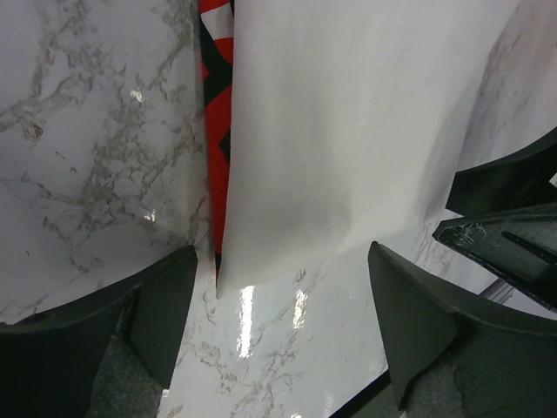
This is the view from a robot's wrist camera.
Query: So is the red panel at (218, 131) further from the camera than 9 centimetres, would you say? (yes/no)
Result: Yes.
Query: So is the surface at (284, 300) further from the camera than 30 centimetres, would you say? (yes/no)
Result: No.
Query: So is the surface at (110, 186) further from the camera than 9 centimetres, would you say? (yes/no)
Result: Yes.
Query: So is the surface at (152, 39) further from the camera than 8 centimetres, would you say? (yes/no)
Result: Yes.
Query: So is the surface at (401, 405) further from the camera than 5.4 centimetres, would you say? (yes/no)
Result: Yes.
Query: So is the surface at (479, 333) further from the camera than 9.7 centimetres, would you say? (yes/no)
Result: No.
